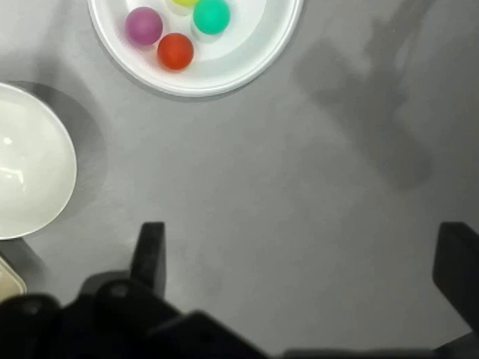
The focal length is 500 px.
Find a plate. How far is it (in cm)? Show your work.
Position in the image: (240, 57)
Opposite edges: (89, 12), (300, 12)
Apparent span = 300 - 89 = 211 px
Physical span: about 22.2 cm
Distance = focal length * physical span / apparent span = 500 * 22.2 / 211 = 52.6 cm
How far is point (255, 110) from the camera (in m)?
0.597
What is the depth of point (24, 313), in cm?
10.5
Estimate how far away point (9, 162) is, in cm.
57.9
